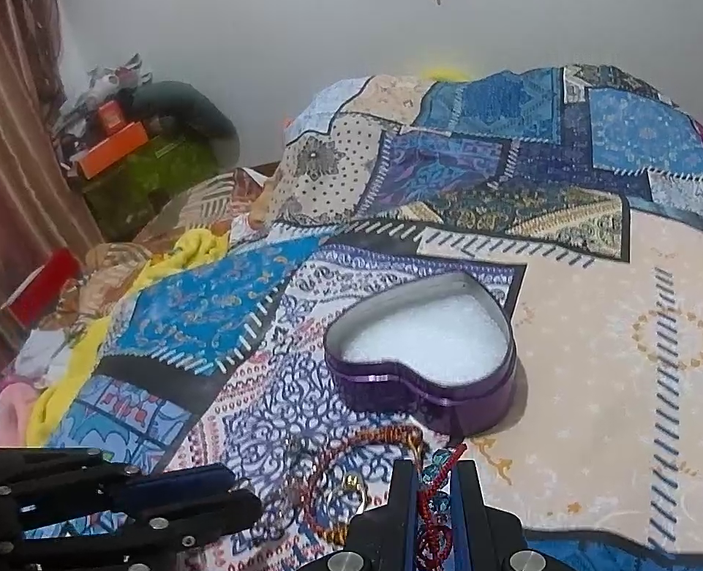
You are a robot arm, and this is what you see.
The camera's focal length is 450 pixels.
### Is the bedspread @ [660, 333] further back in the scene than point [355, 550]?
Yes.

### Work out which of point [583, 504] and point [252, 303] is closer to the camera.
Point [583, 504].

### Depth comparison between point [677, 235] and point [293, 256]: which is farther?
Point [293, 256].

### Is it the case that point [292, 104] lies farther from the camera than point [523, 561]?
Yes.

